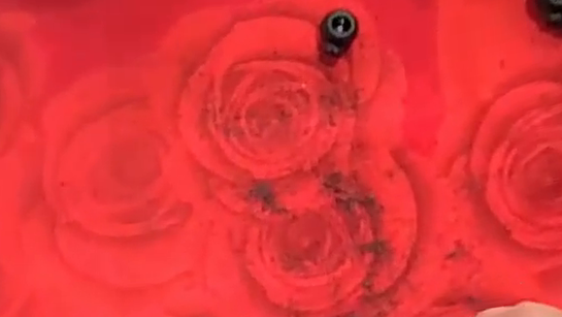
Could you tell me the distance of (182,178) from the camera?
27.5 centimetres

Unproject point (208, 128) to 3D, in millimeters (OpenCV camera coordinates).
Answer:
(-31, -13, 280)

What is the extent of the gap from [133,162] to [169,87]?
0.115ft

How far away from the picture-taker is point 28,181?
273 mm

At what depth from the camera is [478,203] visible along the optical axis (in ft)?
0.904

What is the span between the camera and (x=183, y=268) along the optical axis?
27.2 cm

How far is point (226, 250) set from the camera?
27.3 cm

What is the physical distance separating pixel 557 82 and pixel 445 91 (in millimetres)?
47

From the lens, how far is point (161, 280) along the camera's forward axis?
0.889ft

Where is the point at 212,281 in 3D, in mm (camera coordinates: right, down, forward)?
(-28, 49, 272)

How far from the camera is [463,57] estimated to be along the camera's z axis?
28.6 cm

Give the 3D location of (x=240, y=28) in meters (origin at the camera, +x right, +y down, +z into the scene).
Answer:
(-0.018, -0.056, 0.285)

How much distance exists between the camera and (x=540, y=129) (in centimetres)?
27.8

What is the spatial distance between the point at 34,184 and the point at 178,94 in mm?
70

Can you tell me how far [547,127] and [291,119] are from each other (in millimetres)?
103

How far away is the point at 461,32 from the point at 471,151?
51 mm

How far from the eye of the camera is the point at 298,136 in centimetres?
28.1

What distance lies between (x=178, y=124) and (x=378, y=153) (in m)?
0.084
